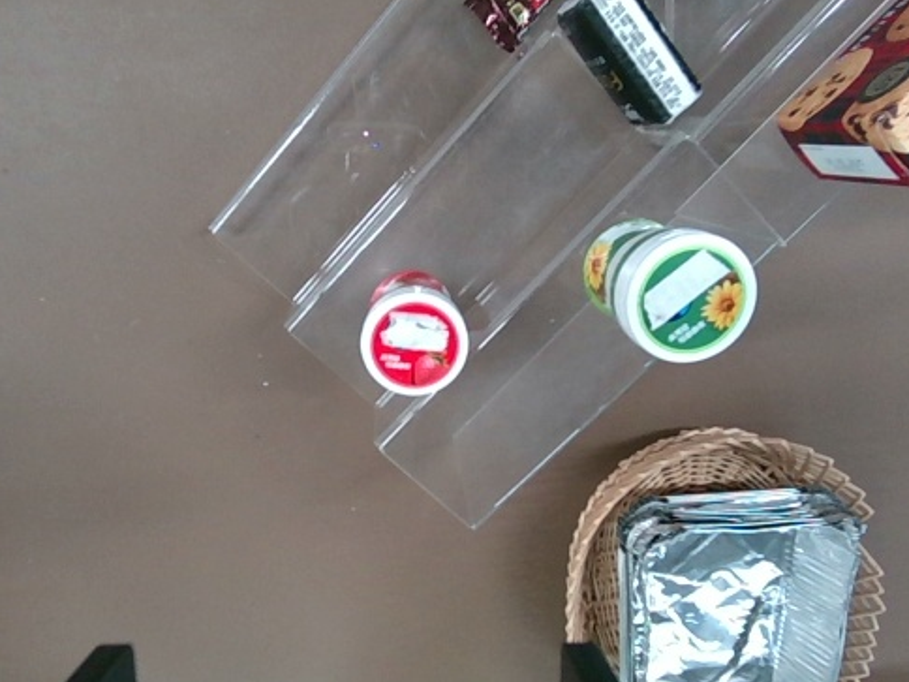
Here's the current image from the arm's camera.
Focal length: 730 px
fingertip aim correction toward the green sunflower lid at x=671, y=290: 121 mm to the right; 79 mm up
approach-axis distance from the fingertips to the green sunflower lid at x=671, y=290: 152 mm
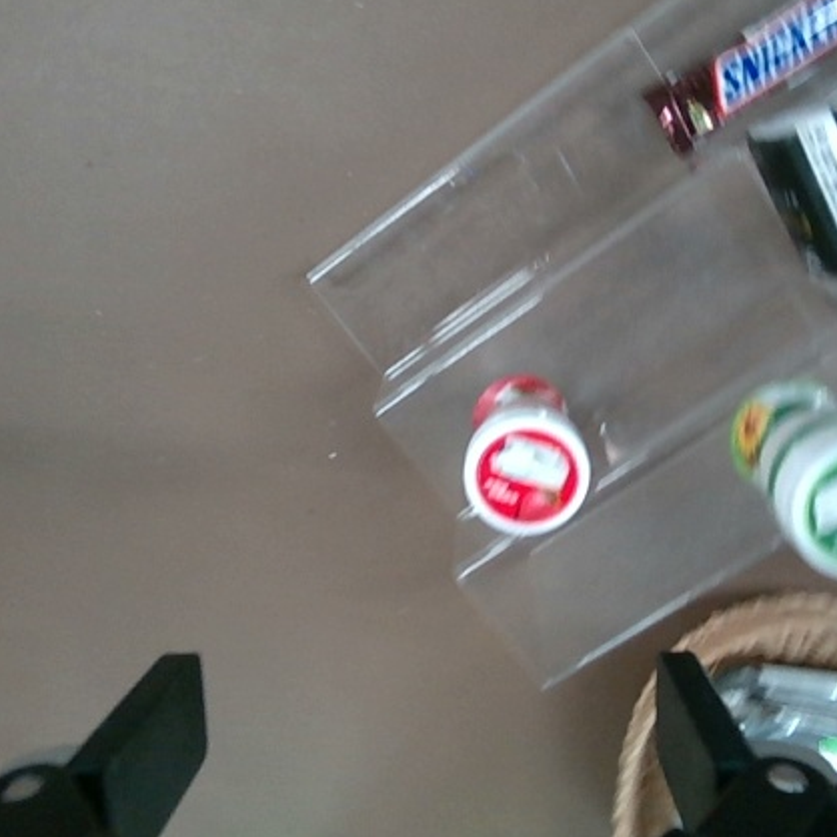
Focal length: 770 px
fingertip aim correction toward the red-lidded bottle at x=525, y=457: 27 mm to the right; 3 mm up
approach-axis distance from the fingertips to the red-lidded bottle at x=525, y=457: 179 mm
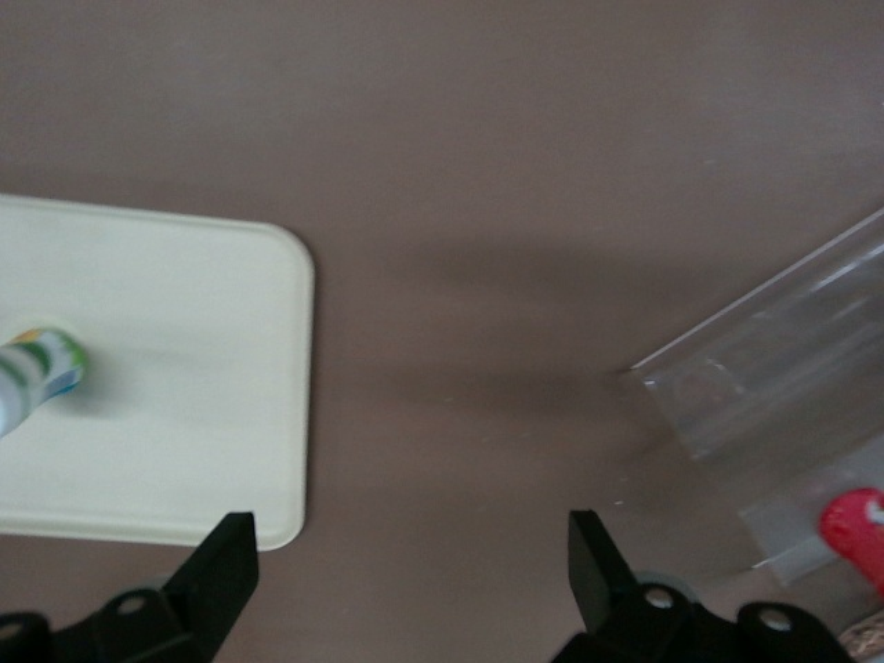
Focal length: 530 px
fingertip aim correction toward the gum at x=39, y=370: 261 mm to the left; 3 mm up
approach-axis distance from the fingertips to the gum at x=39, y=370: 194 mm
